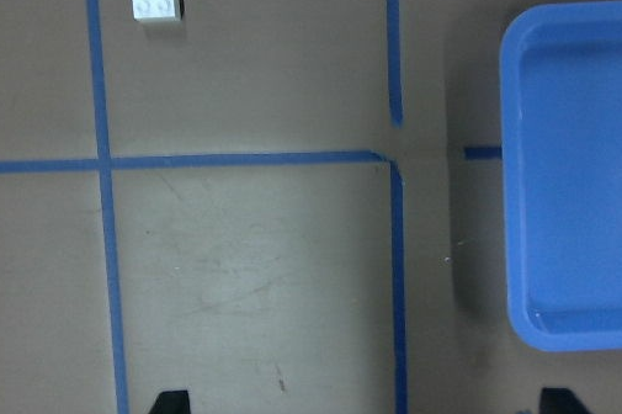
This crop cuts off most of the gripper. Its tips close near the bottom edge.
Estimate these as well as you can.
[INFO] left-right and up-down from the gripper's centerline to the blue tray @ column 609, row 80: 7 inches to the right / 4 inches up
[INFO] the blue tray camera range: 16 inches
